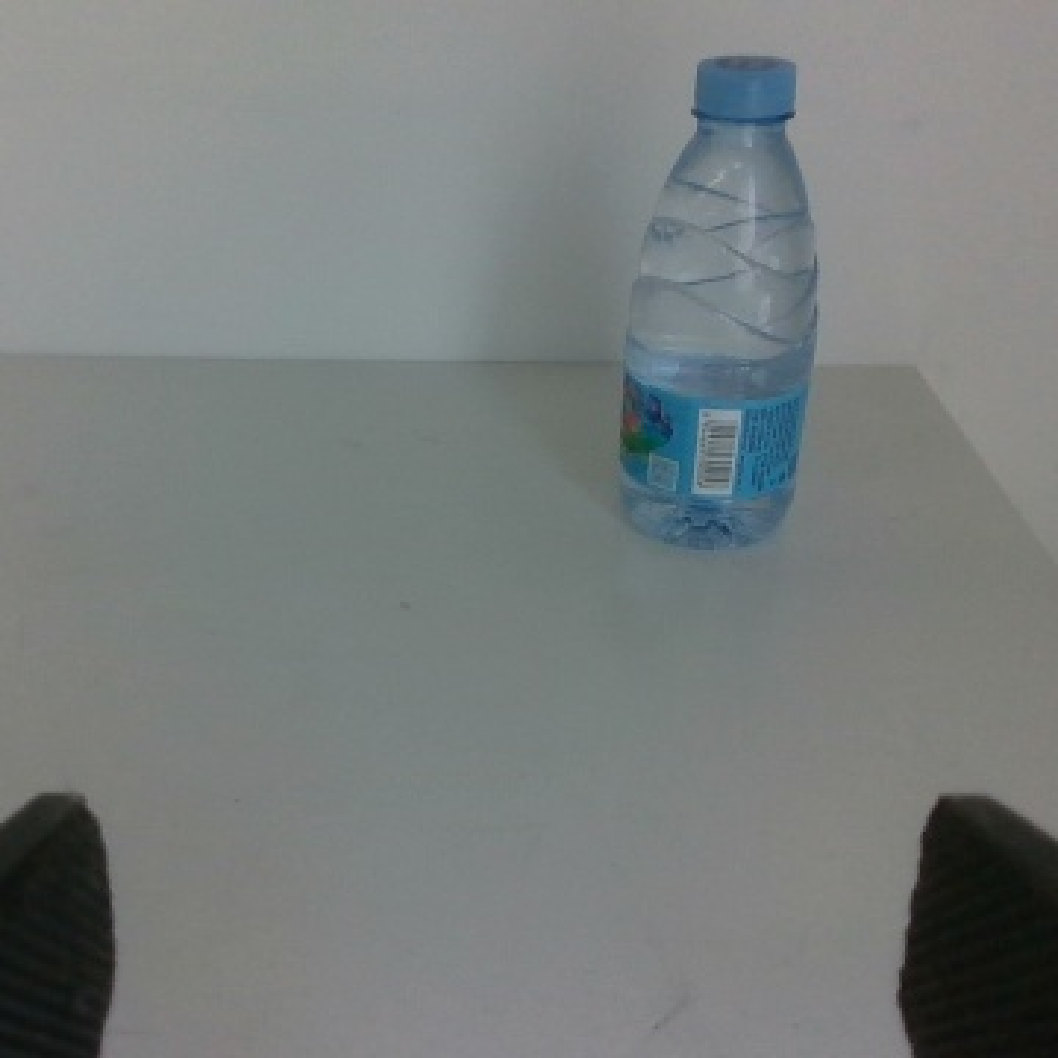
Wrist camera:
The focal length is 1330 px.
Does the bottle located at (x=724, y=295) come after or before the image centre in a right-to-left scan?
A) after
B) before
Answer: B) before
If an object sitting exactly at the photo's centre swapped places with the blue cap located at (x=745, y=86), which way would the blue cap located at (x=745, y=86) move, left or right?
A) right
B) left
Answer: B) left
